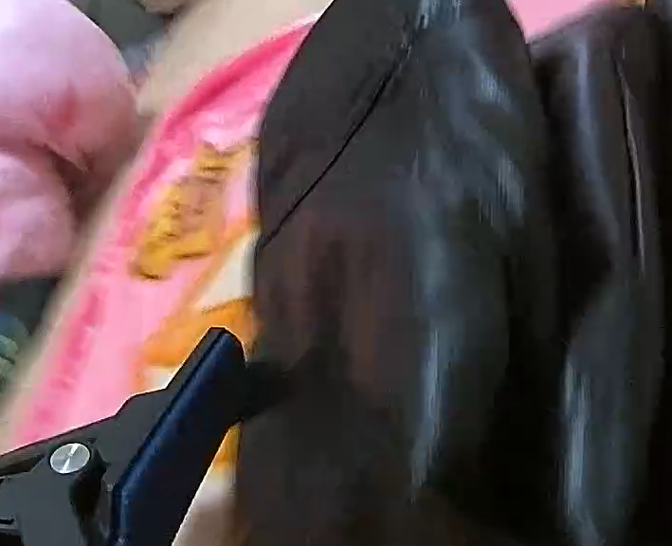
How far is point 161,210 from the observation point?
0.655 meters

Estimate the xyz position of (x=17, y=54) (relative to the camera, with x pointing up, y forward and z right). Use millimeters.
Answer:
(322, 806, -542)

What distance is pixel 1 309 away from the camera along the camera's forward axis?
77.5 cm

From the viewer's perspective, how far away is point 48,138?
861 millimetres

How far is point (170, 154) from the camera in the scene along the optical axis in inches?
30.12

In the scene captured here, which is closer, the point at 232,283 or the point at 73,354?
the point at 232,283

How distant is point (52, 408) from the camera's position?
56.7cm

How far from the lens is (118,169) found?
104.2 centimetres

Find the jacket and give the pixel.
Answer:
(426, 270)

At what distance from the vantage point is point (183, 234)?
568 mm

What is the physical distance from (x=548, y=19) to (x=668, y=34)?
0.243 metres

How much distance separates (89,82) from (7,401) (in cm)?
53.4

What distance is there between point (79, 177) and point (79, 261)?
0.642 feet

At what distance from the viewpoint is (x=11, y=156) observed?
81.4cm

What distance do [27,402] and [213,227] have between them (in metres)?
0.391

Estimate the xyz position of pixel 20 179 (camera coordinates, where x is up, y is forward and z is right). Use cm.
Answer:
(12.3, 81.9, -50.8)
